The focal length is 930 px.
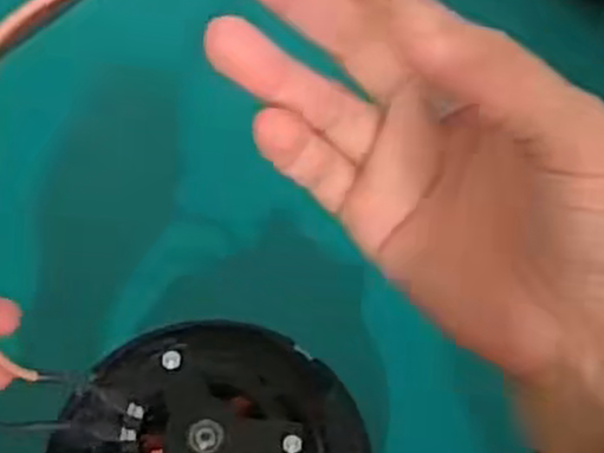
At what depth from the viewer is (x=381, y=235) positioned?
283 millimetres

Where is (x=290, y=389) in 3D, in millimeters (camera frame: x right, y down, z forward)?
(-4, 68, 378)

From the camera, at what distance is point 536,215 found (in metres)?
0.24

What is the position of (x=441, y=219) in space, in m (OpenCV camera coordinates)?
(0.042, -0.002, 0.275)

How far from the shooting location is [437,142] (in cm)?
27.8

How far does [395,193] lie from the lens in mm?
281

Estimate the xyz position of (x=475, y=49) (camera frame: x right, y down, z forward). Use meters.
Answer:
(0.042, -0.042, 0.227)

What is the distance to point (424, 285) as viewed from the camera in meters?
0.27

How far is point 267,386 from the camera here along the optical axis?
37.7cm

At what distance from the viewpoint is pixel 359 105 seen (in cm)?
27.7

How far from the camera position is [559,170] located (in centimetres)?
23.2

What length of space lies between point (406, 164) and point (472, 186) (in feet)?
0.07

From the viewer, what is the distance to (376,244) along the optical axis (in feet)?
0.93
